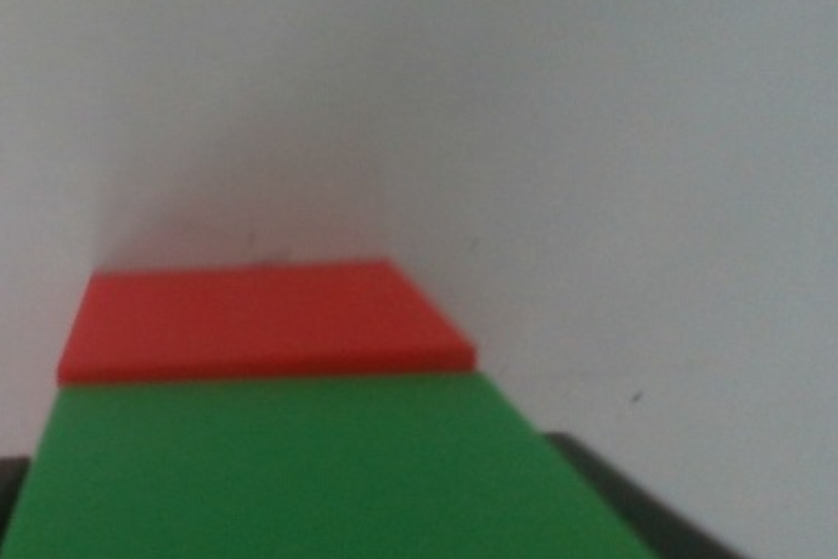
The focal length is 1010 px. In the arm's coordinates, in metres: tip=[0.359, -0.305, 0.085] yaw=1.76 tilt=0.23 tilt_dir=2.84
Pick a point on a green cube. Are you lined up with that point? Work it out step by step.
Green cube: pixel (307, 522)
Where the gripper would land: (258, 394)
Offset right in the picture ≈ -0.003 m
Offset up in the picture ≈ 0.011 m (measured parallel to the ground, though from here the point appears below the landing spot)
Picture right, in the arm's axes = (cos(yaw), sin(yaw)) = (cos(1.76), sin(1.76)) = (-0.188, 0.982)
Picture up, in the arm's axes = (-sin(yaw), cos(yaw)) = (-0.982, -0.188)
Move = offset right * picture right + offset up * picture up = -0.003 * (-0.188, 0.982) + 0.011 * (-0.982, -0.188) = (-0.010, -0.005) m
New position = tip + move = (0.359, -0.305) + (-0.010, -0.005) = (0.349, -0.310) m
Length of the move = sqrt((-0.010)^2 + (-0.005)^2) = 0.011 m
Lined up (within 0.02 m)? 0.011 < 0.02, so yes
